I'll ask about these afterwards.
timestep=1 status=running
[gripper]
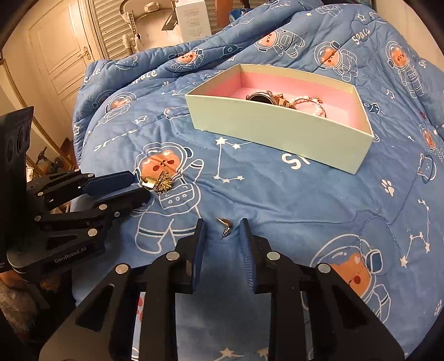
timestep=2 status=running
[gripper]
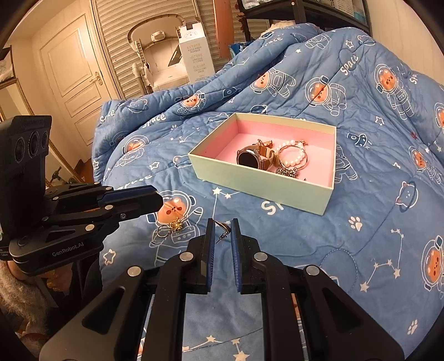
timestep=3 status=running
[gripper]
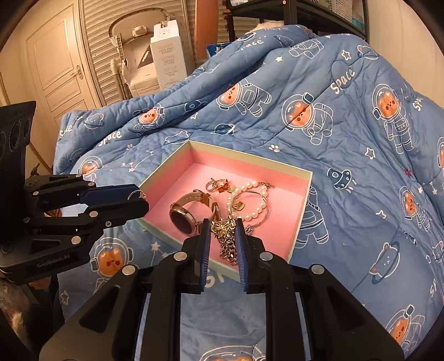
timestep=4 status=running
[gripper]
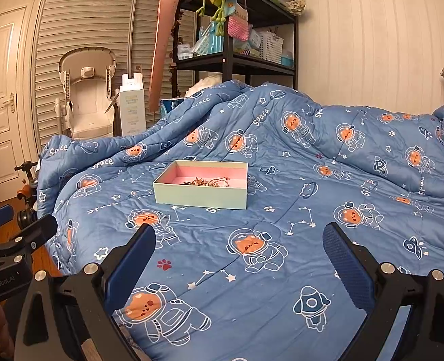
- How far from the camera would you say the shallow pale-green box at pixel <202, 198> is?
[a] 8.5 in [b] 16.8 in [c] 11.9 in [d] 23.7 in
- [b]
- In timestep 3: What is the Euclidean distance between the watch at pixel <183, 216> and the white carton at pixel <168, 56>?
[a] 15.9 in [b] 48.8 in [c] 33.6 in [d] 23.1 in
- [d]
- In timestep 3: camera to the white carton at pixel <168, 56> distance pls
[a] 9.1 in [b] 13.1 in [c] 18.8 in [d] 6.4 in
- [c]
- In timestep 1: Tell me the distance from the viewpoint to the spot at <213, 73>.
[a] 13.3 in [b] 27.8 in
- [a]
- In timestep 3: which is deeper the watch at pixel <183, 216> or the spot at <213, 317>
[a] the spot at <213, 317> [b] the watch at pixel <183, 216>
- [b]
